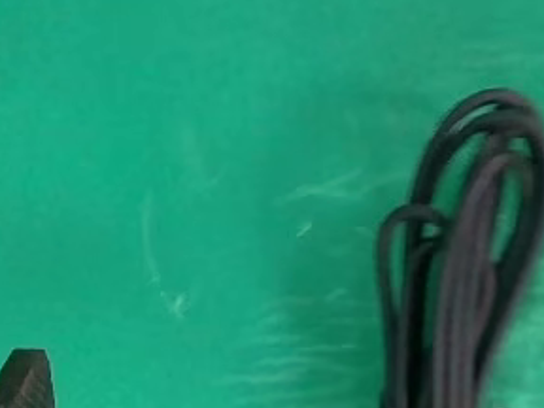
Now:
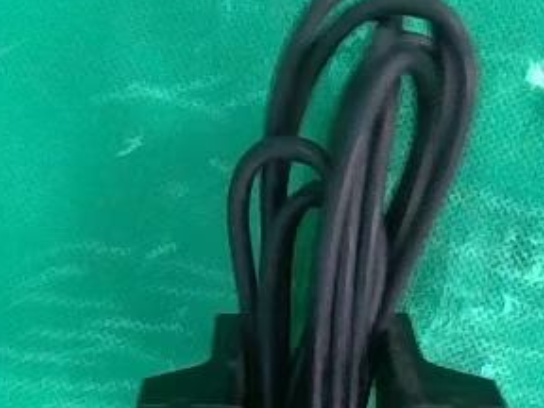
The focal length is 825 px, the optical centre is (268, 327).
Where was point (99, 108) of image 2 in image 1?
[279, 208]
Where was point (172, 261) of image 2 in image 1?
[344, 301]
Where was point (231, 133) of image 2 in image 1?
[368, 208]
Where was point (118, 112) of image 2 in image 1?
[292, 208]
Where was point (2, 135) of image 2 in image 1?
[220, 236]
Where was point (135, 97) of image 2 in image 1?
[301, 196]
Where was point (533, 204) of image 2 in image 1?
out of view
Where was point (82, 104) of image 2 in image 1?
[268, 207]
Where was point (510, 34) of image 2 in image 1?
out of view
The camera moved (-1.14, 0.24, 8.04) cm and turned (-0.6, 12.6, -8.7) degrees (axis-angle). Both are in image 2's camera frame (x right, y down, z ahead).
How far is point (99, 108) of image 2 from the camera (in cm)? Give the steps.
In image 1: (279, 208)
Lens distortion: small
Without the rotation = (279, 208) rotated by (0.6, -12.6, 8.7) degrees = (115, 186)
Parallax in y = 186 - 108 = 78 px
Pixels from centre = 186 - 327 = -141 px
Depth = (focal length * move down - pixels from centre * move ahead) / parallax = (825 * 0.24 - (-141) * 8.04) / 78 = (198 - (-1133.64)) / 78 = 1331.64 / 78 = 17.1 cm
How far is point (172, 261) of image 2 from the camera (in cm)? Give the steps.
In image 1: (344, 301)
Lens distortion: small
Without the rotation = (344, 301) rotated by (0.6, -12.6, 8.7) degrees = (166, 290)
Parallax in y = 290 - 261 = 29 px
Pixels from centre = 290 - 327 = -37 px
Depth = (focal length * move down - pixels from centre * move ahead) / parallax = (825 * 0.24 - (-37) * 8.04) / 29 = (198 - (-297.48)) / 29 = 495.48 / 29 = 17.1 cm
